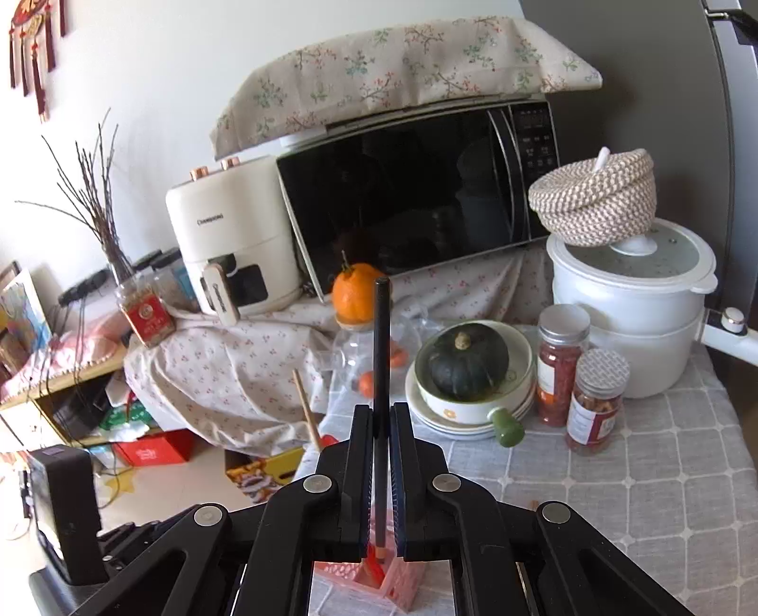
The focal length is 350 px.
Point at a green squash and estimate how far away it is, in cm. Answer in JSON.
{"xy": [469, 356], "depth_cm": 38.3}
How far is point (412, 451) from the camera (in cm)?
8.9
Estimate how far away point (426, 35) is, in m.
0.36
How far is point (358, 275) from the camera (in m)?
0.43
